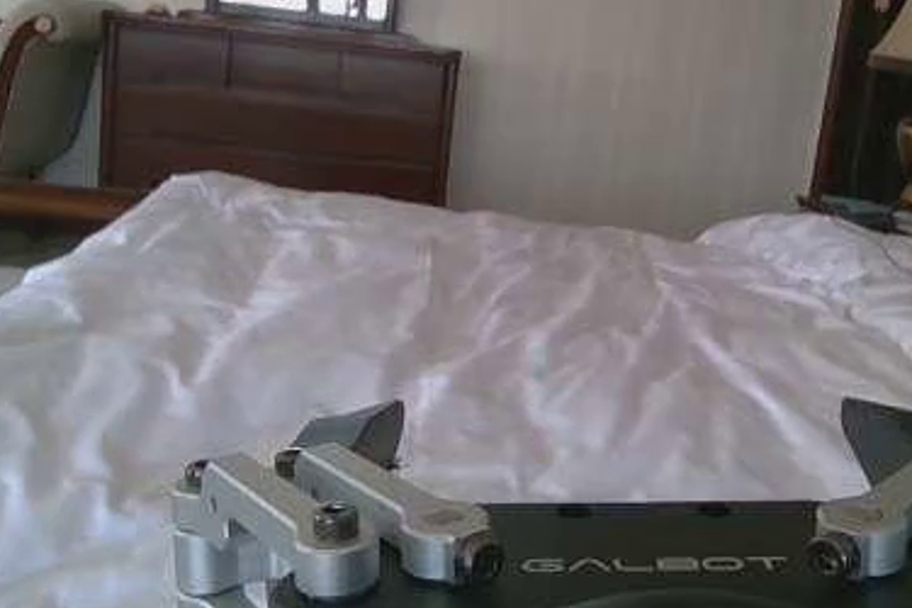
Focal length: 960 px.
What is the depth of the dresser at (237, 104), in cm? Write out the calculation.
True span ~ 109.6 cm
Edge pixels: (103, 98), (451, 116)
Apparent span = sqrt((451 - 103)**2 + (116 - 98)**2) = 348 px
Distance from the camera = focal length * true span / apparent span = 960 * 109.6 / 348 = 302.3 cm
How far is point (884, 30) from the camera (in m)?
3.674
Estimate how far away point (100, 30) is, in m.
2.994
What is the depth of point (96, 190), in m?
1.719
